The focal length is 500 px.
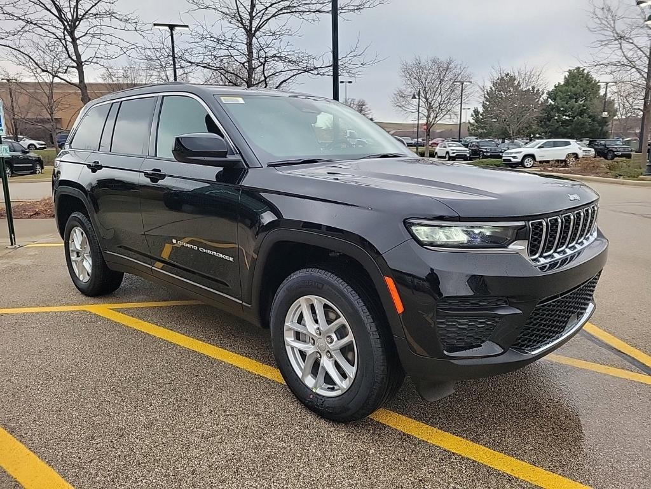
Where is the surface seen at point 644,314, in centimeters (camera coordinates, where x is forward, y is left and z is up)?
(450, -285, -62)

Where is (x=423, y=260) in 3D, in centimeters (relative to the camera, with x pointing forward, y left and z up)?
(225, -44, -7)

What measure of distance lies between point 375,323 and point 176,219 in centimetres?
175

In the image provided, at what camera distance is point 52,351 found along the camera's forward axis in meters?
3.74

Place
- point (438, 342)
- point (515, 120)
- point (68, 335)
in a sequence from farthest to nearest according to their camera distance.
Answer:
point (515, 120) → point (68, 335) → point (438, 342)

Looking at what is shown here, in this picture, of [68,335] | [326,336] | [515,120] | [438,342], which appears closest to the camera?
[438,342]

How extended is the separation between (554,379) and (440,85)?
43.9 m

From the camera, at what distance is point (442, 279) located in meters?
2.23

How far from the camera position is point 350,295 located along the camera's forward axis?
2537 mm

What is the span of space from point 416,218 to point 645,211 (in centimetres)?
1044

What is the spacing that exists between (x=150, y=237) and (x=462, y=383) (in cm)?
249

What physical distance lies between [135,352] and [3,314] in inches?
69.2

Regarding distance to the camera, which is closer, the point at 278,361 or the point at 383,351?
the point at 383,351

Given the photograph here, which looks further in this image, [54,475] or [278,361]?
[278,361]

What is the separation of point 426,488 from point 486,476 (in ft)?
1.00

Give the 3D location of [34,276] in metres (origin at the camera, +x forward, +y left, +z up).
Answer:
(5.93, 3.42, -0.37)

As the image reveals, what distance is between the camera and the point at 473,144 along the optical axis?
1614 inches

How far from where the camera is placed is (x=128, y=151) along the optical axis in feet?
13.6

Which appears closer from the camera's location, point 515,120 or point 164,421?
point 164,421

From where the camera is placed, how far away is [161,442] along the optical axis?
262 centimetres

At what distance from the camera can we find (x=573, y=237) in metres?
2.72

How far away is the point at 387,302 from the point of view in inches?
93.7

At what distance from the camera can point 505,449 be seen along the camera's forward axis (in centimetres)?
258
